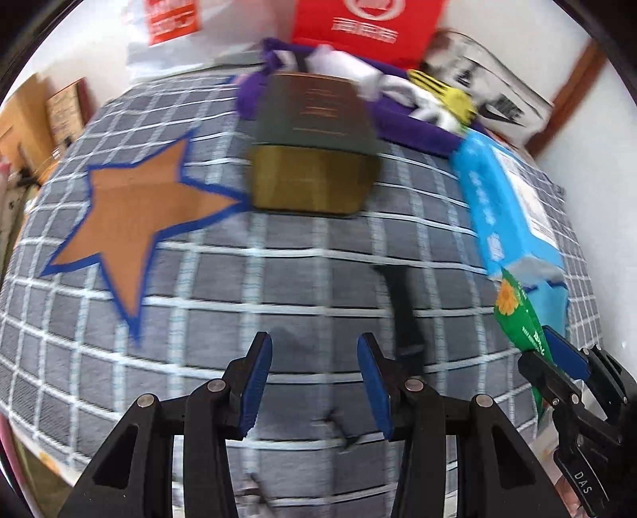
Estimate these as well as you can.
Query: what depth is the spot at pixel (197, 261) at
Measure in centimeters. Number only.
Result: 14.3
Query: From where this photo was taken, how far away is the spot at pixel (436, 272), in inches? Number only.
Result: 6.8
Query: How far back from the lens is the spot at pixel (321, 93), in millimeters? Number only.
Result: 142
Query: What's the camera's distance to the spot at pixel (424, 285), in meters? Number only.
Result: 0.167
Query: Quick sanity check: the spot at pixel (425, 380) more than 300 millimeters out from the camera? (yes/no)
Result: no
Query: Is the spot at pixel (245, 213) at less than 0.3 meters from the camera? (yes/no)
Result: yes
